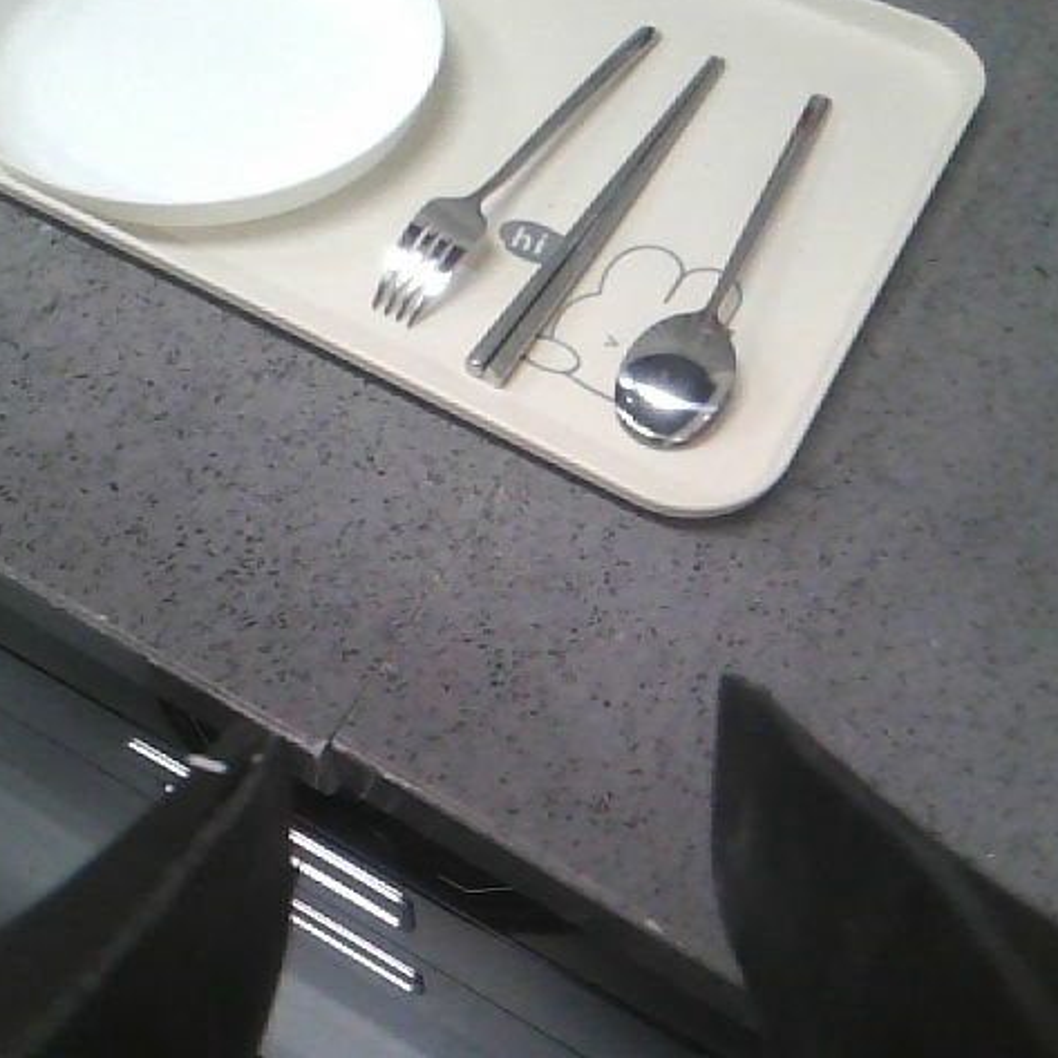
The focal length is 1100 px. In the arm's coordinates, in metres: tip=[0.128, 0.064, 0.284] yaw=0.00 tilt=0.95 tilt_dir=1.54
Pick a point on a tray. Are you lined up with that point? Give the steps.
Tray: pixel (904, 79)
Going straight down, the gripper lands at: (486, 1046)
Offset right in the image ≈ 0.172 m
Offset up in the image ≈ 0.348 m
Image right, in the arm's axes = (cos(yaw), sin(yaw)) = (cos(0.00), sin(0.00)) = (1.000, 0.000)
Image up, in the arm's axes = (-sin(yaw), cos(yaw)) = (0.000, 1.000)
Move = offset right × image right + offset up × image up = 0.172 × (1.000, 0.000) + 0.348 × (0.000, 1.000) = (0.172, 0.348) m
New position = tip + move = (0.128, 0.064) + (0.172, 0.348) = (0.300, 0.412) m
Distance to move = √(0.172² + 0.348²) = 0.388 m
Lined up (within 0.02 m)? 0.388 ≥ 0.02, so no
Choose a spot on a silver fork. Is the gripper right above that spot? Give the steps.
Silver fork: pixel (421, 262)
Going straight down, the gripper lands at: (486, 1046)
Offset right in the image ≈ -0.020 m
Offset up in the image ≈ 0.238 m
Image right, in the arm's axes = (cos(yaw), sin(yaw)) = (cos(0.00), sin(0.00)) = (1.000, 0.000)
Image up, in the arm's axes = (-sin(yaw), cos(yaw)) = (0.000, 1.000)
Move = offset right × image right + offset up × image up = -0.020 × (1.000, 0.000) + 0.238 × (0.000, 1.000) = (-0.020, 0.238) m
New position = tip + move = (0.128, 0.064) + (-0.020, 0.238) = (0.108, 0.302) m
Distance to move = √((-0.020)² + 0.238²) = 0.239 m
Lined up (within 0.02 m)? 0.239 ≥ 0.02, so no
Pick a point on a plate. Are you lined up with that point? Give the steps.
Plate: pixel (168, 106)
Going straight down, the gripper lands at: (486, 1046)
Offset right in the image ≈ -0.117 m
Offset up in the image ≈ 0.317 m
Image right, in the arm's axes = (cos(yaw), sin(yaw)) = (cos(0.00), sin(0.00)) = (1.000, 0.000)
Image up, in the arm's axes = (-sin(yaw), cos(yaw)) = (0.000, 1.000)
Move = offset right × image right + offset up × image up = -0.117 × (1.000, 0.000) + 0.317 × (0.000, 1.000) = (-0.117, 0.317) m
New position = tip + move = (0.128, 0.064) + (-0.117, 0.317) = (0.011, 0.381) m
Distance to move = √((-0.117)² + 0.317²) = 0.338 m
Lined up (within 0.02 m)? 0.338 ≥ 0.02, so no
